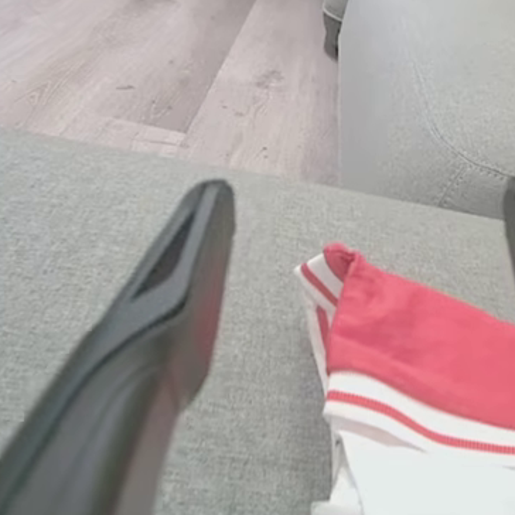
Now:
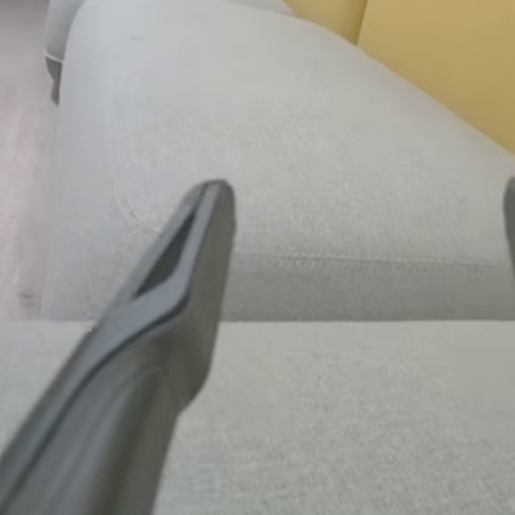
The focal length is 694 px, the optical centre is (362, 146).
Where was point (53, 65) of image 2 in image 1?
[330, 21]
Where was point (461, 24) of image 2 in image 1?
out of view
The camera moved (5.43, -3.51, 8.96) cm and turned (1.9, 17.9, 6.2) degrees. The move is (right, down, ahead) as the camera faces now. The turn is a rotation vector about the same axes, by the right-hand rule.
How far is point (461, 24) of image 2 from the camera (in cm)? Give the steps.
Same point in image 1: out of view, so can't triangulate
Depth ≈ 122.6 cm
